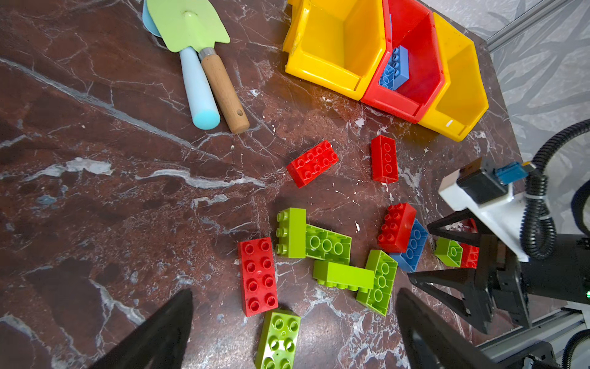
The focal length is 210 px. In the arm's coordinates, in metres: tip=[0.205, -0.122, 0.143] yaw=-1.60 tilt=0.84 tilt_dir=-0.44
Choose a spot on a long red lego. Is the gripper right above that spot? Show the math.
Long red lego: pixel (258, 277)
Where the gripper would land: (239, 275)
Gap right in the picture ≈ 0.016 m
Gap up in the picture ≈ -0.002 m
Picture right, in the arm's axes = (cos(yaw), sin(yaw)) = (cos(-1.60), sin(-1.60)) = (-0.029, -1.000)
Picture up, in the arm's axes = (-sin(yaw), cos(yaw)) = (1.000, -0.029)
Move = gap right × picture right + gap up × picture up = 0.016 × (-0.029, -1.000) + (-0.002) × (1.000, -0.029) = (-0.002, -0.016) m
New position = tip + move = (0.205, -0.122) + (-0.002, -0.016) = (0.203, -0.138) m
Length of the move = √((-0.002)² + (-0.016)²) = 0.016 m
Lined up (within 0.02 m)? 0.016 < 0.02, so yes
